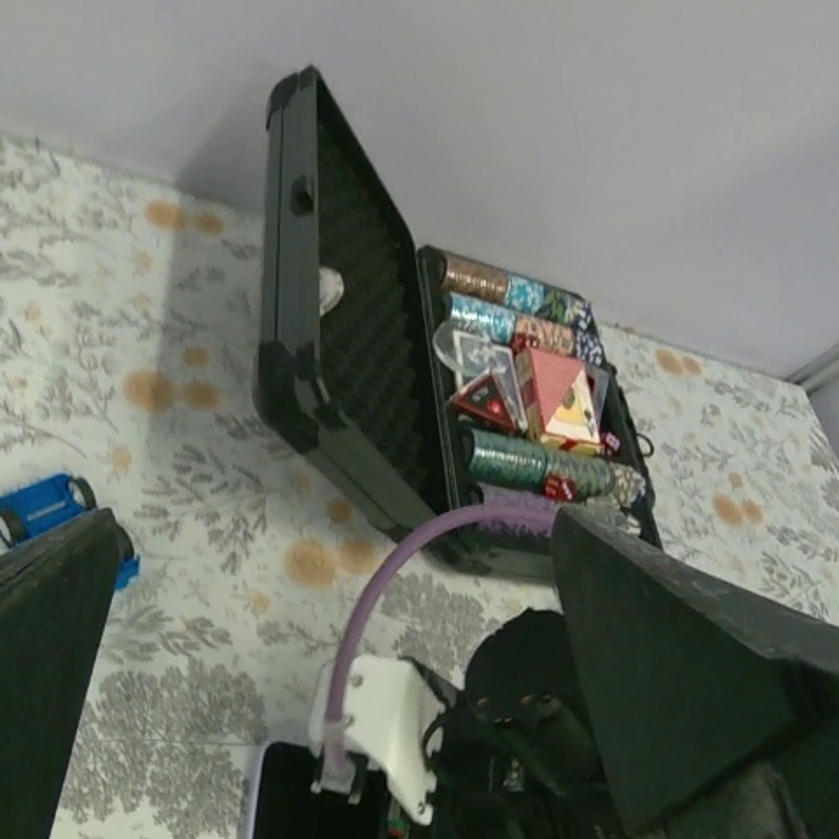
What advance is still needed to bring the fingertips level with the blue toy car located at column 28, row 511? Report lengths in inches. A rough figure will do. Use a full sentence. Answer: To be level with the blue toy car located at column 28, row 511, the gripper must still advance 7 in.
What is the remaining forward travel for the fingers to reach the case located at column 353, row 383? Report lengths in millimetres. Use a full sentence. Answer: The axial distance from the jaws to the case located at column 353, row 383 is 271 mm.
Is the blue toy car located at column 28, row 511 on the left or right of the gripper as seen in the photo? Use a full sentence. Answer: Measured against the claw, the blue toy car located at column 28, row 511 lies left.
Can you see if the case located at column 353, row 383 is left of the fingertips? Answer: No.
